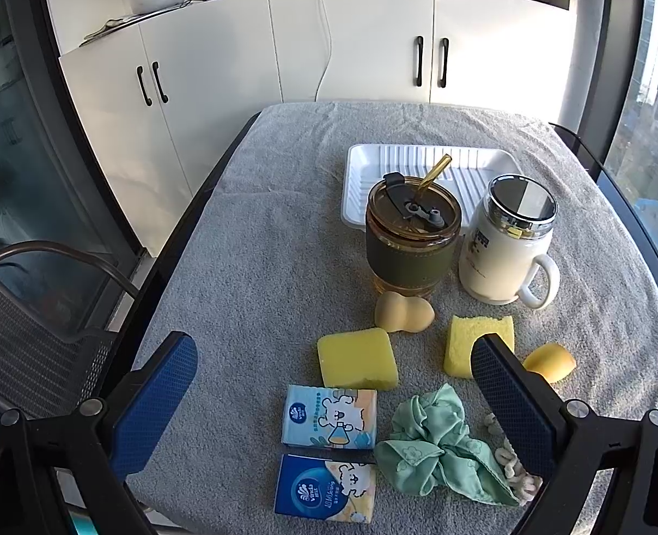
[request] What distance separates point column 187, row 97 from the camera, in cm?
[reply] 79.7
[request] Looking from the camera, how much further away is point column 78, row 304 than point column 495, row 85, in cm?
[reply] 43.9
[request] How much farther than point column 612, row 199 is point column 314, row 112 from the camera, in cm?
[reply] 23.7
